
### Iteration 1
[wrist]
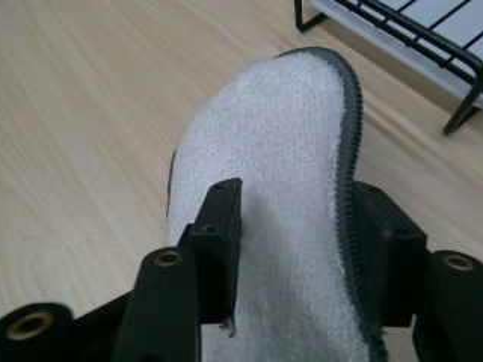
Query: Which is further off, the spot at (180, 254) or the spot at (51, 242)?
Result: The spot at (51, 242).
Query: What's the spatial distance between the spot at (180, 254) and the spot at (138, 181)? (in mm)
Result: 109 mm.

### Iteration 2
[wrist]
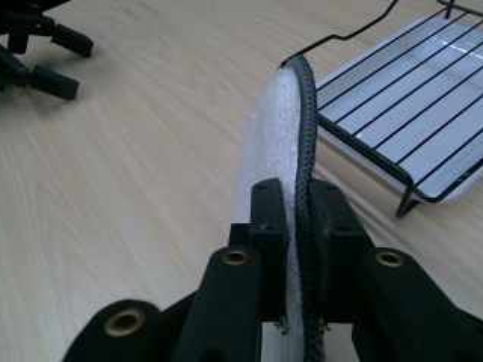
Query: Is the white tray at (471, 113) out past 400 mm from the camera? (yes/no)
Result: No.
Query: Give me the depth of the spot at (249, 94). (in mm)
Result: 313 mm.
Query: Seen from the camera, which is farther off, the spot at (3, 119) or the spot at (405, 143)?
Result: The spot at (3, 119).

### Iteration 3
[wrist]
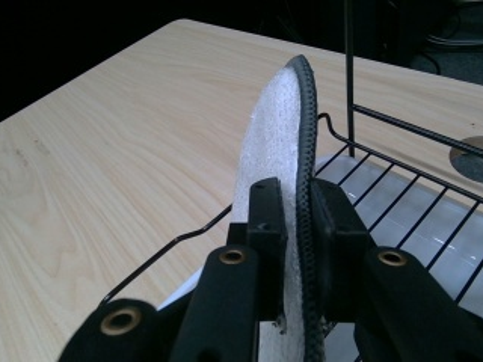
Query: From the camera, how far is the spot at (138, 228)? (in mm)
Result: 280 mm.
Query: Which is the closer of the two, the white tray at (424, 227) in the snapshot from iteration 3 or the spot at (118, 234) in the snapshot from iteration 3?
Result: The white tray at (424, 227) in the snapshot from iteration 3.
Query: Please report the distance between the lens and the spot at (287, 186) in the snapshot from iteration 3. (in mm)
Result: 104 mm.
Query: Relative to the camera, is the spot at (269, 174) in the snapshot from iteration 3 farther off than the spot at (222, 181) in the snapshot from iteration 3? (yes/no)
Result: No.
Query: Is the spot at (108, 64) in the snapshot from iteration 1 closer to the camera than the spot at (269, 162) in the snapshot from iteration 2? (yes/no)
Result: No.
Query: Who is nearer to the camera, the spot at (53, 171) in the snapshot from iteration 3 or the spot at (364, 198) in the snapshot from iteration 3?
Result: The spot at (364, 198) in the snapshot from iteration 3.
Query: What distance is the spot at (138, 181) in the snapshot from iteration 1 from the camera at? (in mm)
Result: 171 mm.
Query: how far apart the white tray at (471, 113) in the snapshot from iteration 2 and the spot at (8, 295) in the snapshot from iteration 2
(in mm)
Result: 363 mm.
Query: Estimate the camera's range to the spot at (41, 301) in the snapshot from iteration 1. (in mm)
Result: 151 mm.
